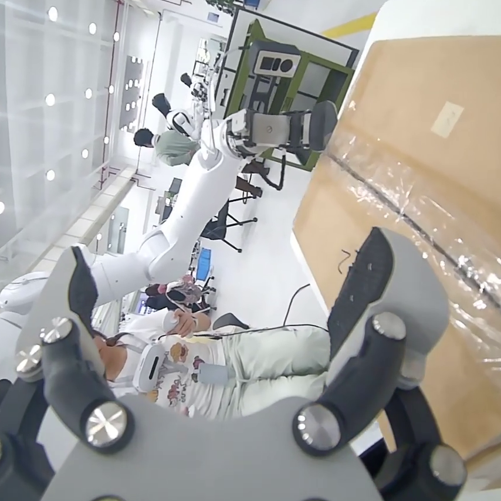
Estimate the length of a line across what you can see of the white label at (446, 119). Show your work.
Real span ≈ 2.0 cm
Edge pixels: (438, 135), (455, 104)
Span in pixels = √((455 − 438)² + (135 − 104)²) = 35 px
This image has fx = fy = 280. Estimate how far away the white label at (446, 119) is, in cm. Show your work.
Depth = focal length × real span / span in pixels = 280 × 2.0 / 35 = 16.0 cm
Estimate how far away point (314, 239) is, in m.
0.33
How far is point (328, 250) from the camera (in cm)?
29.4
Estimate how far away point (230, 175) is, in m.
0.51
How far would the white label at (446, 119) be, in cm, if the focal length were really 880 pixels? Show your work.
Depth = focal length × real span / span in pixels = 880 × 2.0 / 35 = 50.3 cm
